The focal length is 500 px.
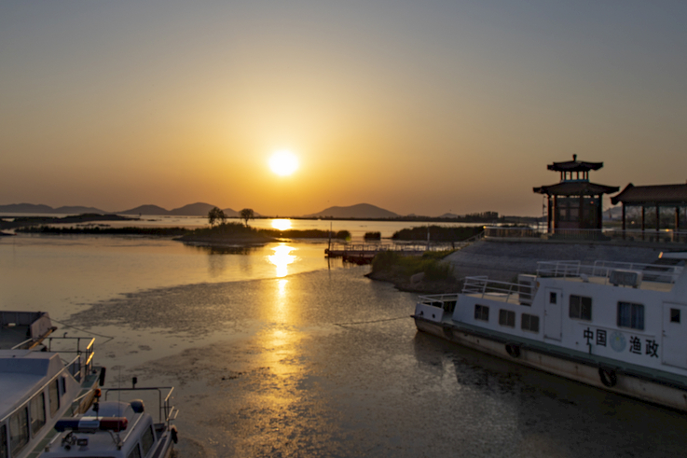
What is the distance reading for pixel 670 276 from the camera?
22131 mm

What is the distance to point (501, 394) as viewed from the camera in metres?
22.5

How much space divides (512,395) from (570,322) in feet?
15.7

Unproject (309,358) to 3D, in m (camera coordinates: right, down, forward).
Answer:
(-1.88, 6.93, 27.22)

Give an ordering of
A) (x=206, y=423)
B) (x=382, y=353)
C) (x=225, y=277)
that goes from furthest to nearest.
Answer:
1. (x=225, y=277)
2. (x=382, y=353)
3. (x=206, y=423)

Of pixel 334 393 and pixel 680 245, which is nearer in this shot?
pixel 334 393

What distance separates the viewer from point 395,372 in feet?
82.5

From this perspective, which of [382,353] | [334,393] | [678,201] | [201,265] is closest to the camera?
[334,393]

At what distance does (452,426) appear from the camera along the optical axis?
1878cm

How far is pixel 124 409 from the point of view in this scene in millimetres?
12639

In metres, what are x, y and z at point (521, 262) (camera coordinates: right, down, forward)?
(16.45, 3.05, 48.32)

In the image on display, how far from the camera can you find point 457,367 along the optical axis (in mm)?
26543

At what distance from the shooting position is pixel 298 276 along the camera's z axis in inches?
2594

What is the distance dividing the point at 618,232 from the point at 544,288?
24393 millimetres

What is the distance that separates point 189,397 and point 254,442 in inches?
196

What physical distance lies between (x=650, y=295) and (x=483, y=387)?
25.5 feet

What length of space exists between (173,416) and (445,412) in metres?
10.3

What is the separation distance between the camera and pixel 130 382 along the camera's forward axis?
70.0 ft

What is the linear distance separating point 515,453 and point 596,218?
132ft

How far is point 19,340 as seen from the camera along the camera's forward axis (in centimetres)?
2194

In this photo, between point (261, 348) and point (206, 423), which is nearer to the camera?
point (206, 423)

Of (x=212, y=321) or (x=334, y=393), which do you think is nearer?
(x=334, y=393)

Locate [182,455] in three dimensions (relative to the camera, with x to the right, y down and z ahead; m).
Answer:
(-5.04, 7.01, 15.59)
